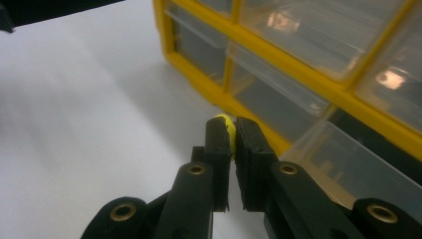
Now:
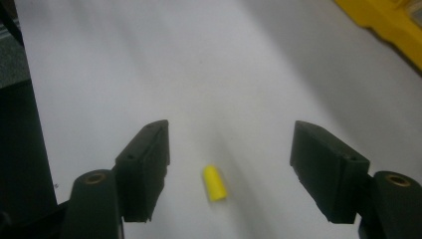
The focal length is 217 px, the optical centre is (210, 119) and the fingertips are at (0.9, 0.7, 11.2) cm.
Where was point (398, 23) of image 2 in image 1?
[226, 102]
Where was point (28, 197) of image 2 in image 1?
out of view
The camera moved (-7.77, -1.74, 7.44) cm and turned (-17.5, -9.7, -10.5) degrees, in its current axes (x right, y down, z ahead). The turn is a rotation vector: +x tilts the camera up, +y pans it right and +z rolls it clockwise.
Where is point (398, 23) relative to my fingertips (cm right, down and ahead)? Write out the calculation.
In image 1: (226, 102)
Lens distortion: small
Corrected for the turn = (226, 102) rotated by (17.5, 9.7, 10.5) degrees = (276, 37)
Disparity in x = 276 - 398 = -122 px
Pixels from centre = 276 - 210 = 66 px
Depth = (focal length * move right - pixels from centre * move ahead) / disparity = (217 * (-7.77) - 66 * 7.44) / (-122) = (-1686.09 - 491.04) / (-122) = -2177.13 / (-122) = 17.8 cm
Right of the camera = (x - centre x) * depth / focal length = (398 - 210) * 17.8 / 217 = 15.4 cm
Down from the camera = (y - centre y) * depth / focal length = (23 - 119) * 17.8 / 217 = -7.9 cm
From the fingertips = (right, down, depth) - fingertips = (15.4, -7.9, 17.8) - (0.9, 0.7, 11.2) = (14.5, -8.6, 6.6) cm
Would the fingertips close on that exact spot? no
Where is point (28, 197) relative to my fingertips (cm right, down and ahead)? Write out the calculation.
In image 1: out of view, so can't triangulate
Estimated depth ~ 16.1 cm
Right of the camera ~ -13.7 cm
Down from the camera ~ 5.9 cm
From the fingertips = (right, down, depth) - fingertips = (-13.7, 5.9, 16.1) - (0.9, 0.7, 11.2) = (-14.6, 5.2, 4.9) cm
Would the fingertips close on that exact spot? no
